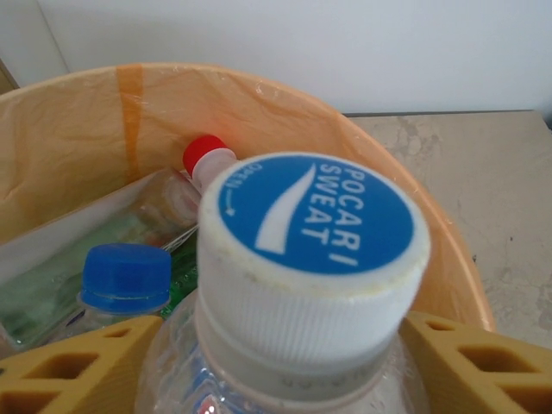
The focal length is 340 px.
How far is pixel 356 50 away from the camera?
1.501 feet

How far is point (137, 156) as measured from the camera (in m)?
0.203

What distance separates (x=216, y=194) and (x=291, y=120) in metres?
0.127

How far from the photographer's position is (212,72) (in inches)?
6.50

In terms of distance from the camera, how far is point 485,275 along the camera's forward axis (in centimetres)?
51.1

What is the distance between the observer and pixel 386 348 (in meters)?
0.069

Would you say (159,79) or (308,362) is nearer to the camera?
(308,362)

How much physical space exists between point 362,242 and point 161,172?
7.23 inches

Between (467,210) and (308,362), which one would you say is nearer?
(308,362)

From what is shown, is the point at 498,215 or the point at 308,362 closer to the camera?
the point at 308,362

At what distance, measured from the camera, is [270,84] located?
171mm

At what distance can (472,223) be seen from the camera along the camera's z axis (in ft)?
1.781

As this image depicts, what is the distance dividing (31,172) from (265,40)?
0.334 meters

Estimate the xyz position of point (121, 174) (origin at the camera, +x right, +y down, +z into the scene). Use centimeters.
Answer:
(-9.4, -1.9, 20.8)

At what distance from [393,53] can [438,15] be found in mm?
69

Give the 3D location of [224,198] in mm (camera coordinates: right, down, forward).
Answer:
(-9, -1, 66)

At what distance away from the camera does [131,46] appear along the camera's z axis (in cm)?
39.0
